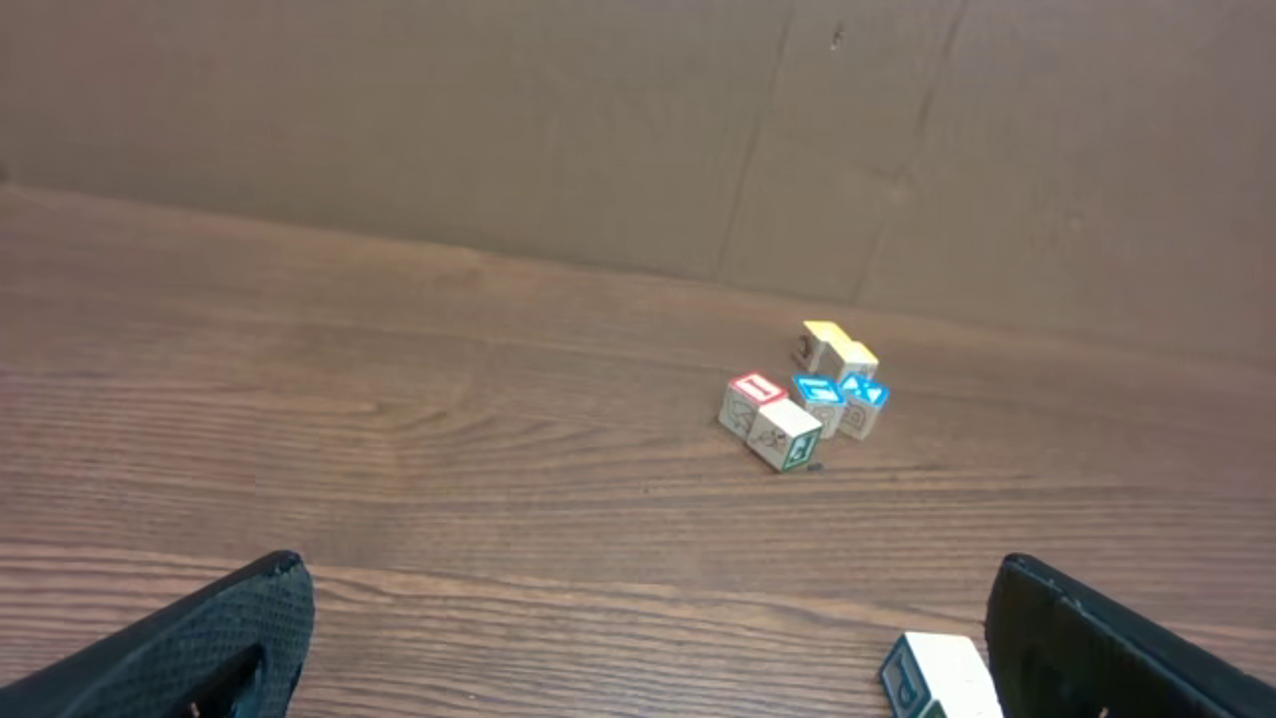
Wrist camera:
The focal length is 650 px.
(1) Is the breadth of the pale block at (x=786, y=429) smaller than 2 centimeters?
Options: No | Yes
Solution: No
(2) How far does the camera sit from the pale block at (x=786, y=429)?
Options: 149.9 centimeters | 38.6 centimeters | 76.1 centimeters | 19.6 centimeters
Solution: 38.6 centimeters
